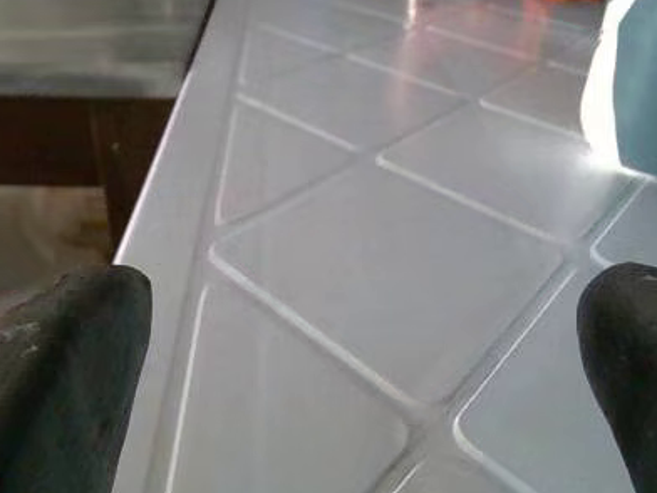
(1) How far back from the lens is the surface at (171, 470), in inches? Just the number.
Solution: 6.2
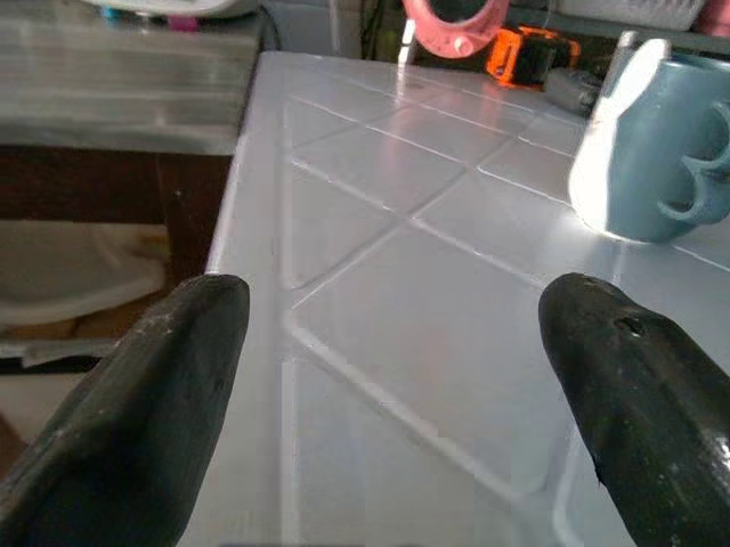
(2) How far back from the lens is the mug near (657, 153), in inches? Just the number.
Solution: 9.1
